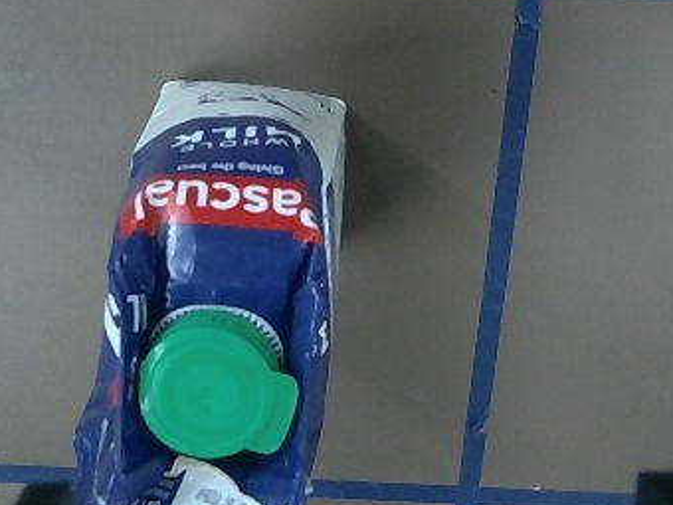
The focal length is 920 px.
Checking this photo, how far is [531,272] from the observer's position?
0.407 m

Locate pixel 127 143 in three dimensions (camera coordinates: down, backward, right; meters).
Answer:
(-0.045, -0.378, -0.087)

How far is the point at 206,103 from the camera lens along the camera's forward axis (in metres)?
0.289

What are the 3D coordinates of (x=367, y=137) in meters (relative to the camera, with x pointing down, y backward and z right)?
(-0.048, -0.381, 0.013)

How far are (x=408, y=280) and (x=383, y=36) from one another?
0.353 ft

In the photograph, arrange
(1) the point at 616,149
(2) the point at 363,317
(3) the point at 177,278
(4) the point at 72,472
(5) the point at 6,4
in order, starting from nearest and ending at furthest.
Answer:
1. (3) the point at 177,278
2. (5) the point at 6,4
3. (1) the point at 616,149
4. (2) the point at 363,317
5. (4) the point at 72,472

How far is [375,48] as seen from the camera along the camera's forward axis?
36.6 centimetres

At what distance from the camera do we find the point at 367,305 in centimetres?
41.1

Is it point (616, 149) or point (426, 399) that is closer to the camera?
point (616, 149)

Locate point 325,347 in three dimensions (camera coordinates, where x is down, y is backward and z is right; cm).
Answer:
(2.2, -21.5, -0.3)

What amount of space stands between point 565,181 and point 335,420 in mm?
150

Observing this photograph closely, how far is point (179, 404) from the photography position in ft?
0.671

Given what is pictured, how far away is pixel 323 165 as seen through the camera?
27.7cm

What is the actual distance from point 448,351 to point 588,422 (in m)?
0.075

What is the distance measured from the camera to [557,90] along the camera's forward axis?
375 mm

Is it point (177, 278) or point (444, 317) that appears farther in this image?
point (444, 317)

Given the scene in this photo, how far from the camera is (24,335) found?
412mm

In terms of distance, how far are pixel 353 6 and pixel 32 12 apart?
128 millimetres

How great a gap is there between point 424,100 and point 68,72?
14.6 centimetres

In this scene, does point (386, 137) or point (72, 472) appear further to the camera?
point (72, 472)

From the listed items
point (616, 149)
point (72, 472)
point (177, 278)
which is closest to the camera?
point (177, 278)

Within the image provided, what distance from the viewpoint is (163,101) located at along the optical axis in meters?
0.343

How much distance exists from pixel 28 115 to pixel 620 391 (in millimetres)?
287
